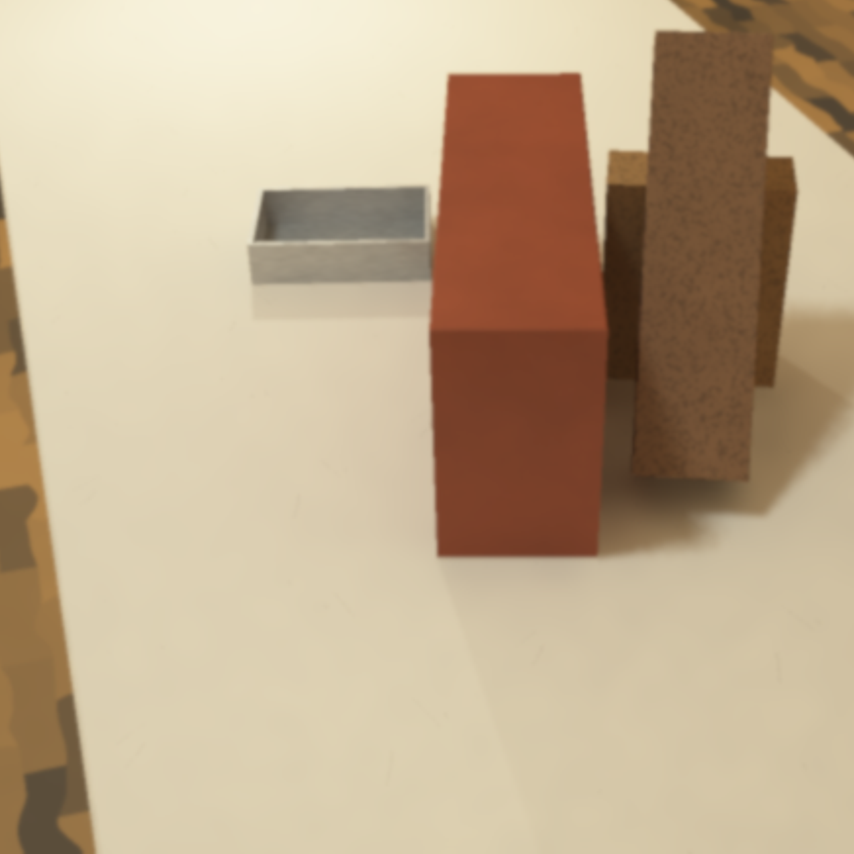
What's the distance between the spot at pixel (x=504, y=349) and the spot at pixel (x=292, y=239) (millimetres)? 332
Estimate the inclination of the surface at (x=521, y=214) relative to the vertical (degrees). 90
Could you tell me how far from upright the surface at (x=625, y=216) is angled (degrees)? 0
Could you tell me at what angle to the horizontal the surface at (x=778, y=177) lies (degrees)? 0
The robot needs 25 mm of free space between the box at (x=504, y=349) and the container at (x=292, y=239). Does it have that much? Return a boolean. False
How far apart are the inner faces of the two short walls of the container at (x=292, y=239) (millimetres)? 99
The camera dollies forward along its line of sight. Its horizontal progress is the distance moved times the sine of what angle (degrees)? 53
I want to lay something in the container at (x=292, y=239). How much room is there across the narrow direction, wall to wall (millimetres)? 64
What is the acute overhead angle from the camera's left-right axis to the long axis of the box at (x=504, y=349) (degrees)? 88
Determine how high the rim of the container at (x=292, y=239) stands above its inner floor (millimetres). 24
